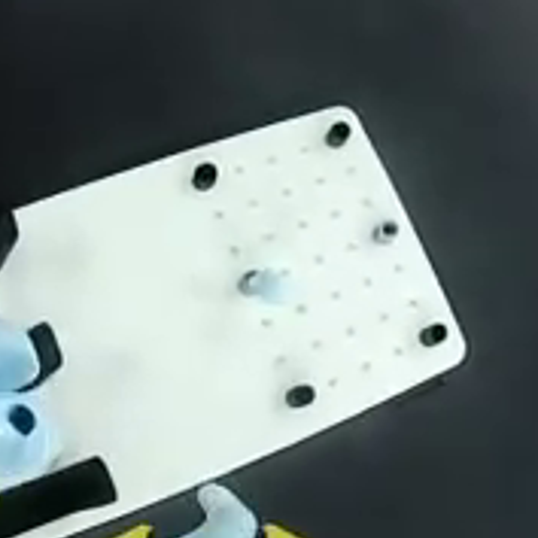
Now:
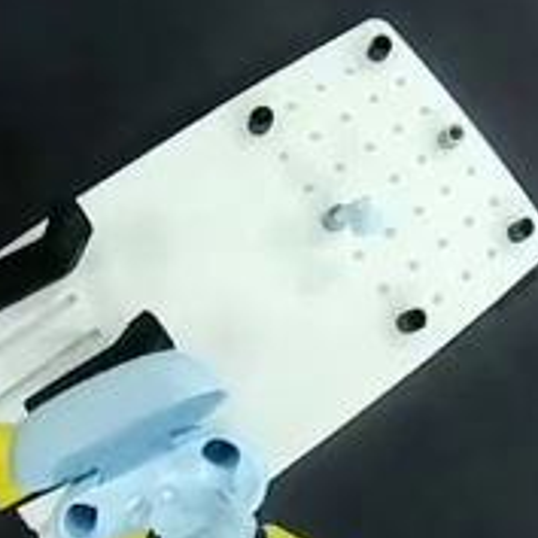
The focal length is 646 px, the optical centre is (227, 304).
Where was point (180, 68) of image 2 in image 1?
[147, 112]
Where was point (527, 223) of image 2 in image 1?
[441, 330]
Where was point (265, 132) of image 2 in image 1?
[207, 189]
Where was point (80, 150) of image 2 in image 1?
[38, 165]
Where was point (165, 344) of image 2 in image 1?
[54, 357]
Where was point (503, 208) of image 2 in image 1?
[420, 311]
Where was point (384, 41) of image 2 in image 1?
[344, 129]
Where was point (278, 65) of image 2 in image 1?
[238, 129]
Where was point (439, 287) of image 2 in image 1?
[336, 371]
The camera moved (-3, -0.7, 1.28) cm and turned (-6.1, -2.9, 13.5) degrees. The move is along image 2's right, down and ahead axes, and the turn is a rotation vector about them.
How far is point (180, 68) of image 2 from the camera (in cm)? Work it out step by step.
In image 1: (147, 112)
Lens distortion: too large to triangulate
Estimated depth: about 31.8 cm
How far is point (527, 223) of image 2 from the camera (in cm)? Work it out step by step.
In image 1: (441, 330)
Lens distortion: too large to triangulate
Estimated depth: about 30.1 cm
